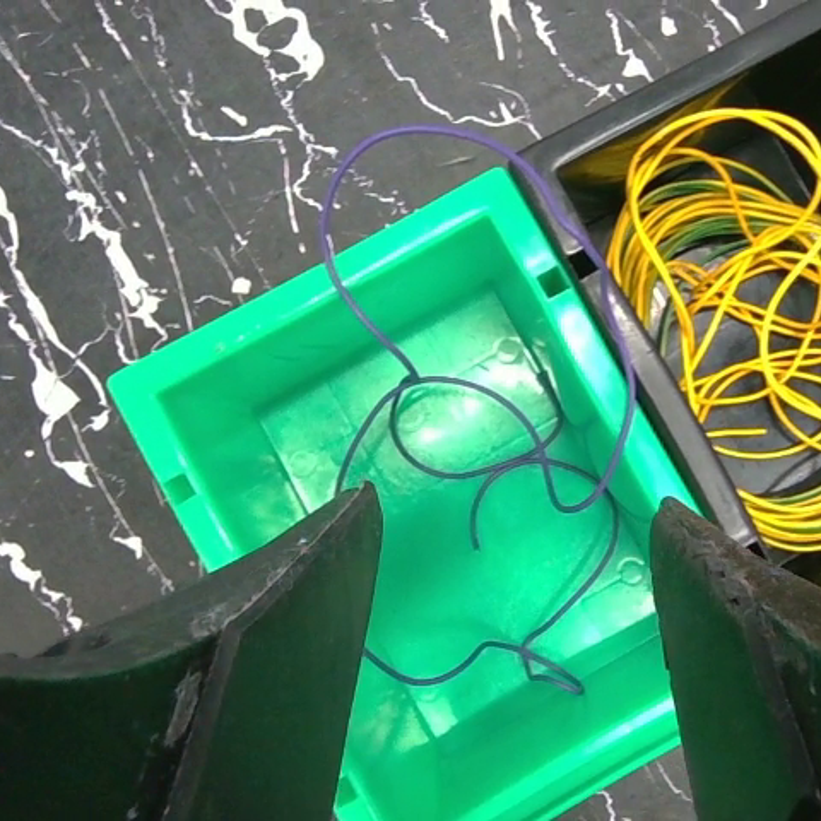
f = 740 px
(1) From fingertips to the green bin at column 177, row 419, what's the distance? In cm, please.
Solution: 10.1 cm
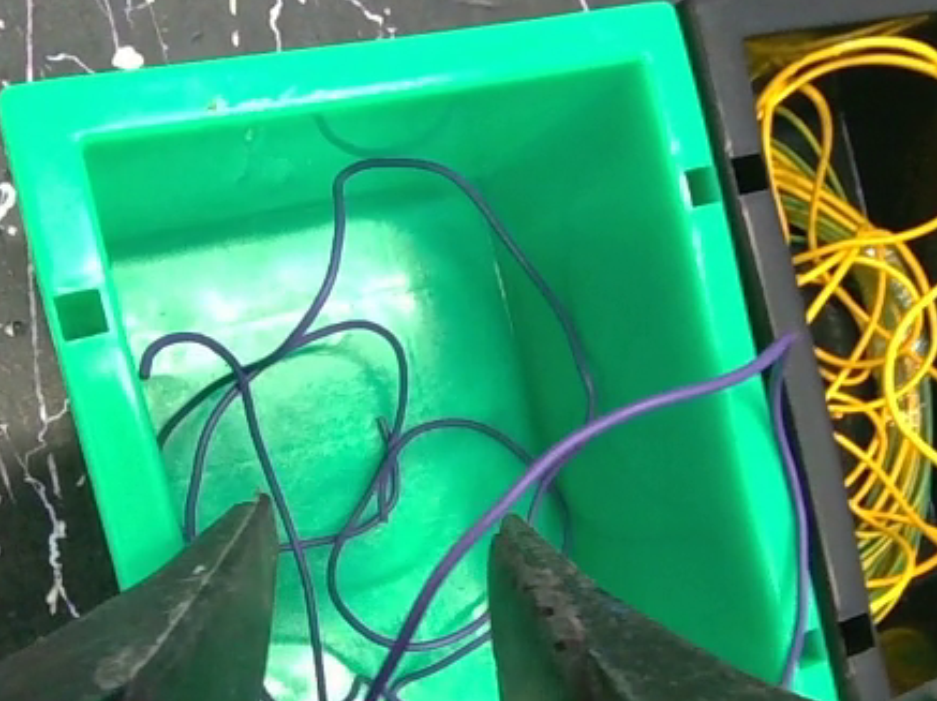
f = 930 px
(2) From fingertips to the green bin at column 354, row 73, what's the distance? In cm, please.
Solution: 7.3 cm
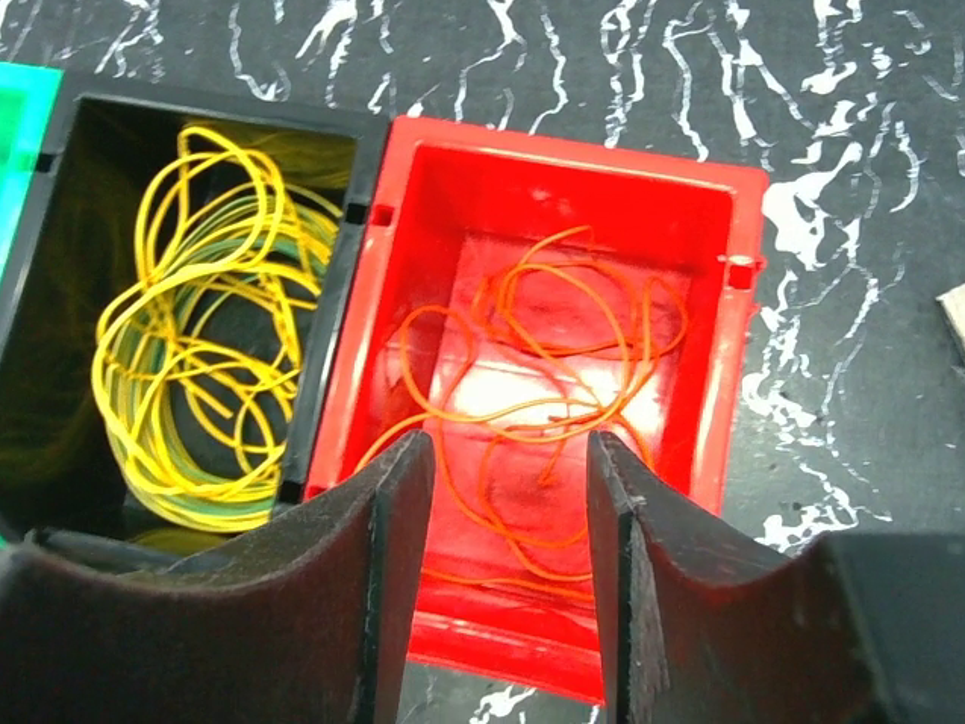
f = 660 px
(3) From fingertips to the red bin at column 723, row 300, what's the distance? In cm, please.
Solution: 8.5 cm
